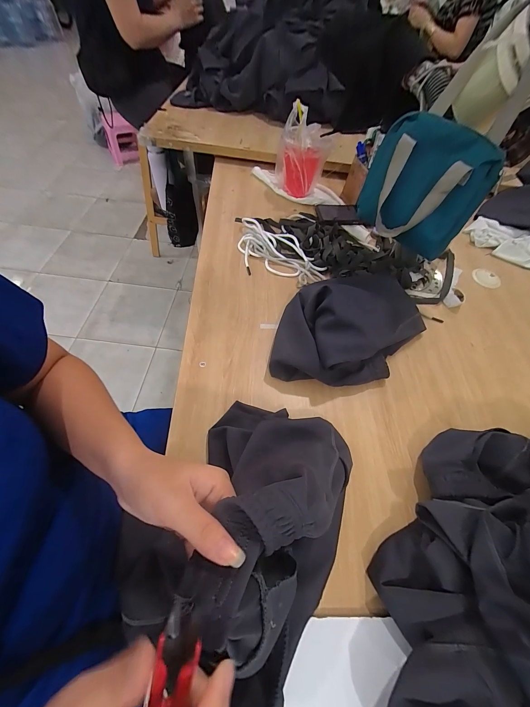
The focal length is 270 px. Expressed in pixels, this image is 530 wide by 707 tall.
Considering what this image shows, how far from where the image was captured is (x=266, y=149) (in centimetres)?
82.4

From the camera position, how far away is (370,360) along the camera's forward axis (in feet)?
1.541

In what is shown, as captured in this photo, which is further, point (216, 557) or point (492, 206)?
point (492, 206)

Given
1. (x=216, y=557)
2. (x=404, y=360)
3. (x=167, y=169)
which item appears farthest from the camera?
(x=167, y=169)

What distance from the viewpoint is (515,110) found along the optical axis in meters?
0.380

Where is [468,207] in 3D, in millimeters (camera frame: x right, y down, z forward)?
(321, -230, 427)

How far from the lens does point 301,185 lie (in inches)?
30.53

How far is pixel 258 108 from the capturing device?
946 mm

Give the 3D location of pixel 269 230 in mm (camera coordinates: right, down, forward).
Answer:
(12, -322, 709)

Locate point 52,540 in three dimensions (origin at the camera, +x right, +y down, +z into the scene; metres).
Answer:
(-0.214, 0.188, 0.273)

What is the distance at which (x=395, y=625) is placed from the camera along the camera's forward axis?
31.3 cm

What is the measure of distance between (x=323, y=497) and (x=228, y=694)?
14.6 centimetres

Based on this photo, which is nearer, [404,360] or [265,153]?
[404,360]

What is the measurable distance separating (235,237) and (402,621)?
72.9cm

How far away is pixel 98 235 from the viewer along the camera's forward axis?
71.94 inches

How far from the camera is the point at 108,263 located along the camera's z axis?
1705mm

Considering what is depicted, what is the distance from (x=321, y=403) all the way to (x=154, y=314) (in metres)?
1.302

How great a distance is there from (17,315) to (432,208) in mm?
575

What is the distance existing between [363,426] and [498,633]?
24.9cm

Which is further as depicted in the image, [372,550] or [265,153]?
[265,153]

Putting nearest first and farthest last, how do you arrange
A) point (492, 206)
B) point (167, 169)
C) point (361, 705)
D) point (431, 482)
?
point (361, 705) < point (431, 482) < point (492, 206) < point (167, 169)

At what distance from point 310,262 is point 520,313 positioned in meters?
0.485

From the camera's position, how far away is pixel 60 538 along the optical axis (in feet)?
0.911
